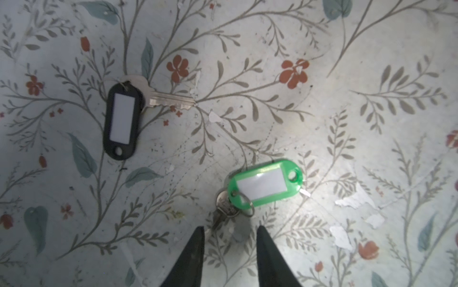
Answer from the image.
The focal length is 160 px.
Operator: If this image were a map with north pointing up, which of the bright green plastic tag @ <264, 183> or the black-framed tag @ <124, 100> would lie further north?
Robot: The black-framed tag.
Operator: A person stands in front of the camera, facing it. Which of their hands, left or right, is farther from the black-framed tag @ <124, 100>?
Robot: Left.
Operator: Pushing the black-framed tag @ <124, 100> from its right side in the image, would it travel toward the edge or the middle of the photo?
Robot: The edge.
